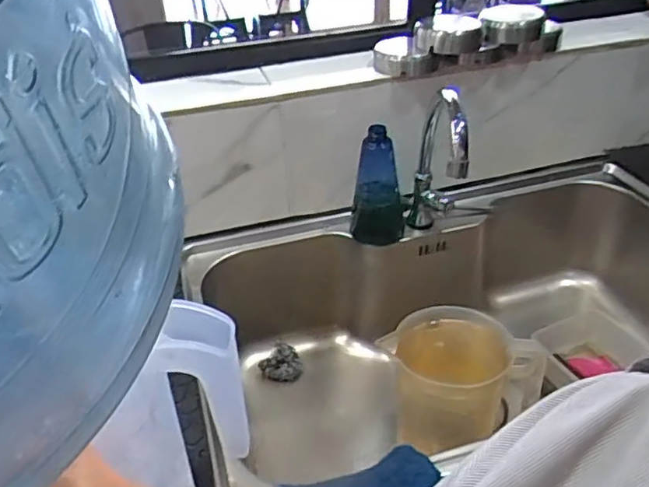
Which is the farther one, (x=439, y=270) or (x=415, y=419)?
(x=439, y=270)

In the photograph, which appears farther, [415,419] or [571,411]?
[415,419]

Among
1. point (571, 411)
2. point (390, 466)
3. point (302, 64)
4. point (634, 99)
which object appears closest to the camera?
point (571, 411)

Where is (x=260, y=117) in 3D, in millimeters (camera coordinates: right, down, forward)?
(-92, -180, 873)

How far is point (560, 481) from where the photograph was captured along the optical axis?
0.837 ft

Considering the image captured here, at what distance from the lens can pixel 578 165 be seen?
115.1 centimetres

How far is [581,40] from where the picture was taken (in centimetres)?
125.5

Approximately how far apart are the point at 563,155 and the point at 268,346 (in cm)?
64.2

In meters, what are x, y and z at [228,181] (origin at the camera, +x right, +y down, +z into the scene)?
(-0.145, -0.093, 0.921)

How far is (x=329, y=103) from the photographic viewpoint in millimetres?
896

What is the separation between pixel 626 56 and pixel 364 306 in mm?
648

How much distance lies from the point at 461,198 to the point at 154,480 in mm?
698

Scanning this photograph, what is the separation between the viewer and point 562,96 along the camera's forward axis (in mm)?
1040

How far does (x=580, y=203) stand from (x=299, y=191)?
54.2 centimetres

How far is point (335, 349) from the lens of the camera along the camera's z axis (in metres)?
1.035

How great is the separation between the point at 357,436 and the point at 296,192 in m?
0.389

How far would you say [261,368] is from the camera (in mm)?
994

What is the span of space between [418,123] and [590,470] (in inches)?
30.20

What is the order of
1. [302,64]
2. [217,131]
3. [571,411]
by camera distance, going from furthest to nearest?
[302,64]
[217,131]
[571,411]

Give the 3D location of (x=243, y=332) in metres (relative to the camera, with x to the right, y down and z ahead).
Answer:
(-0.132, 0.146, 1.001)

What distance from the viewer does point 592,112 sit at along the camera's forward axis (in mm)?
1091

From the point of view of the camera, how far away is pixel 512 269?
3.664 feet

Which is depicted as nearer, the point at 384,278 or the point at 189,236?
the point at 189,236
